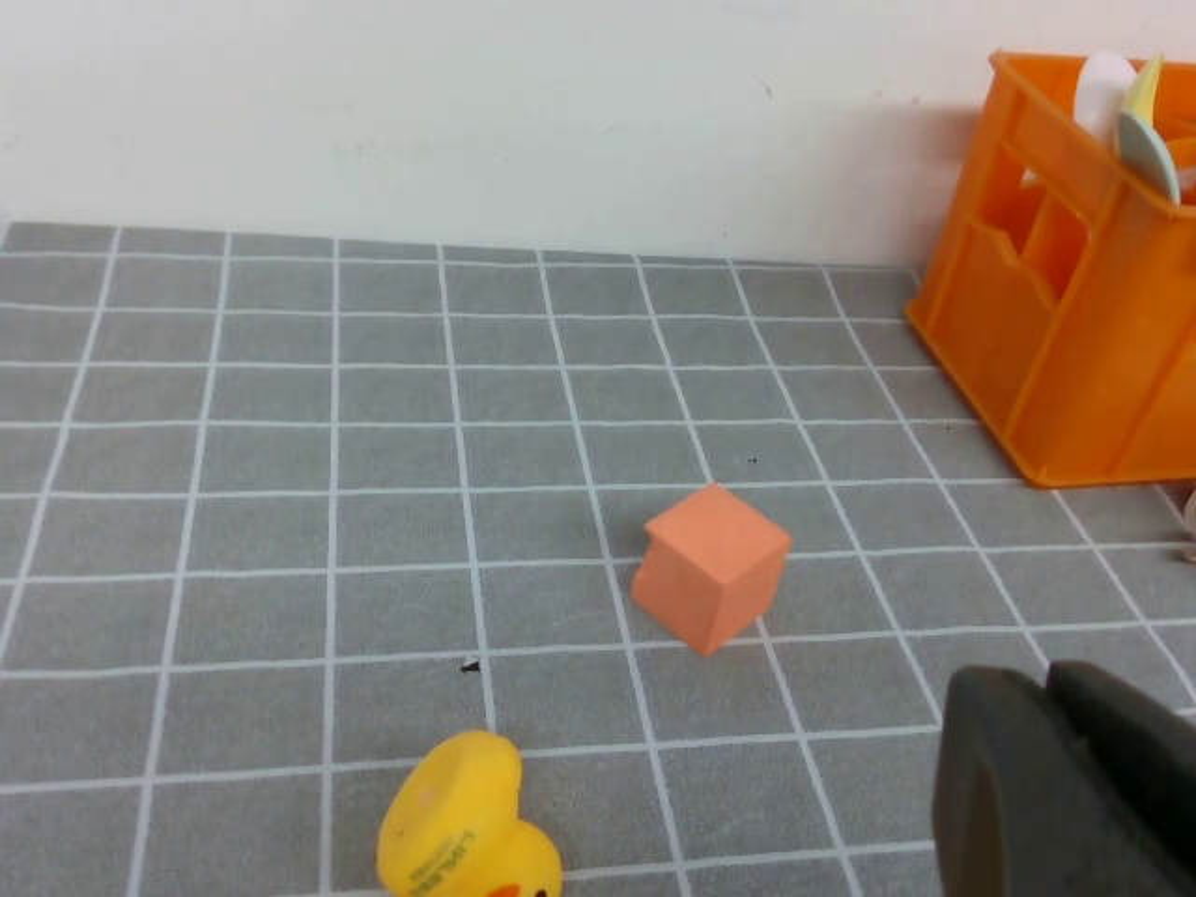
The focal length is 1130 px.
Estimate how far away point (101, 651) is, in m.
0.379
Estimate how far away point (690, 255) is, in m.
0.626
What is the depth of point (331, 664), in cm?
38.6
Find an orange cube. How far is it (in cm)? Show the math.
Location: (711, 565)
Opposite edges: (662, 623), (753, 509)
Span in pixels = sqrt((753 - 662)^2 + (623 - 509)^2) = 146 px
True span ≈ 5.3 cm
Distance = focal length * true span / span in pixels = 1130 * 5.3 / 146 = 41.0 cm
